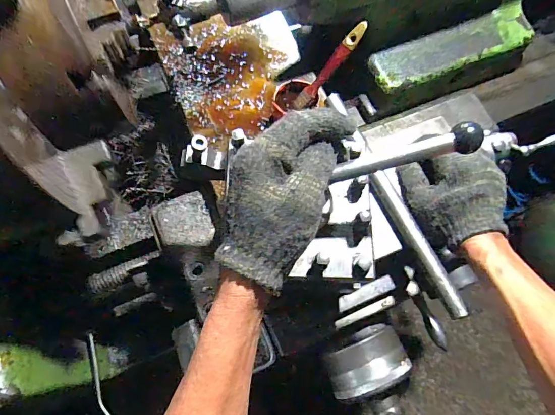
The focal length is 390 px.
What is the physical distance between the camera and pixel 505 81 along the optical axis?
28.71 inches

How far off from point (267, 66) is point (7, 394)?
24.20 inches

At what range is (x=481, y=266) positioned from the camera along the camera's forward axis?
387mm

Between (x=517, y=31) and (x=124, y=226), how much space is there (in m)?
0.775

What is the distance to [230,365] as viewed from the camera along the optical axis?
28.2 centimetres

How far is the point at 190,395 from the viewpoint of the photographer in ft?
0.912

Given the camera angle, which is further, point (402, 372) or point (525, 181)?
point (525, 181)

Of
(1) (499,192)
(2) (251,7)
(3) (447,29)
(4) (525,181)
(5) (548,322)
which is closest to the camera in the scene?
(5) (548,322)

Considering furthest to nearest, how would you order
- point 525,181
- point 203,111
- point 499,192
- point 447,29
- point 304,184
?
1. point 525,181
2. point 447,29
3. point 203,111
4. point 499,192
5. point 304,184

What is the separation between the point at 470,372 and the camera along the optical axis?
4.193 feet

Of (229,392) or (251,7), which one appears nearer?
(229,392)

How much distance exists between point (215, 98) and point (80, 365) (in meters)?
0.591

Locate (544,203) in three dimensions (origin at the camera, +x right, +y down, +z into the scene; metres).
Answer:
(0.806, -0.011, 1.173)

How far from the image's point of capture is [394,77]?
24.73 inches

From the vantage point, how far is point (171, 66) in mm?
603

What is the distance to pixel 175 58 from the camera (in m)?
0.608

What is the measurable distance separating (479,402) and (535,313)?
1170 mm

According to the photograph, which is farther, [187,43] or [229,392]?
[187,43]

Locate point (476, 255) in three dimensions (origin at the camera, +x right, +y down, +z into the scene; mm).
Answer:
(202, 49, 396)

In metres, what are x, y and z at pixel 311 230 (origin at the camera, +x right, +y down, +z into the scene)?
(0.024, 0.016, 0.273)

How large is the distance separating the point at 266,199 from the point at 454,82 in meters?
0.551

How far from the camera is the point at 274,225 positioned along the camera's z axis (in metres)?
0.266

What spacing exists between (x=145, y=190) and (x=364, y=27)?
1.531ft
